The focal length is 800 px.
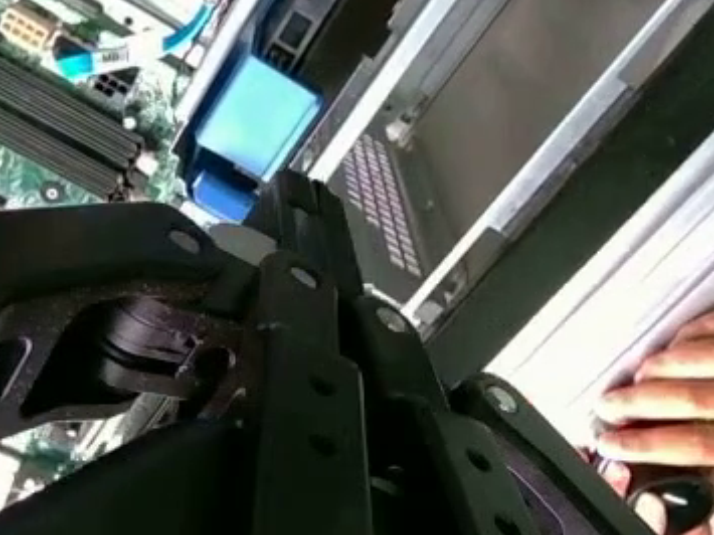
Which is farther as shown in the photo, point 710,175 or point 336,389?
point 710,175

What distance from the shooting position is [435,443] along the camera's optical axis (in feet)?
0.319

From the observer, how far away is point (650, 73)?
189 millimetres

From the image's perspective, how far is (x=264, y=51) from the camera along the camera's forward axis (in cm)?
19.3

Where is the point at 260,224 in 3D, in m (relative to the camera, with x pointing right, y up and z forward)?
(-0.018, 0.008, 0.147)

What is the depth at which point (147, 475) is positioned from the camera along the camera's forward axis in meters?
0.077

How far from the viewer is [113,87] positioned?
0.319m

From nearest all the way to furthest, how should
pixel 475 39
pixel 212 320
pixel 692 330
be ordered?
pixel 212 320 < pixel 475 39 < pixel 692 330

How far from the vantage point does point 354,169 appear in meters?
0.303

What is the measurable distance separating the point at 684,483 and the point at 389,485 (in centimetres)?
37.9

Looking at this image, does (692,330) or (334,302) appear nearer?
(334,302)

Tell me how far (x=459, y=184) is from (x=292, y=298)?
0.610 ft

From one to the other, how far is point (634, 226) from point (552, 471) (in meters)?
0.316

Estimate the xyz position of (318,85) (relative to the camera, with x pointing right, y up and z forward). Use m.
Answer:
(-0.010, 0.045, 0.199)

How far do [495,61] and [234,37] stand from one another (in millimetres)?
150

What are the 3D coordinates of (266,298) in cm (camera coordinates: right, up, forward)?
(-1.3, -0.4, 10.9)

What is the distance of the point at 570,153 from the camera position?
0.198 meters

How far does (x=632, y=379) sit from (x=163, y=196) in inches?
10.74

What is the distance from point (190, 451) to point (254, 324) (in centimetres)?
2.5

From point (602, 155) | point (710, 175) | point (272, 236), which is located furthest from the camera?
point (710, 175)

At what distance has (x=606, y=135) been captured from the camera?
192 mm

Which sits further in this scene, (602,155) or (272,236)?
(602,155)

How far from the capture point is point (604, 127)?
0.193 m
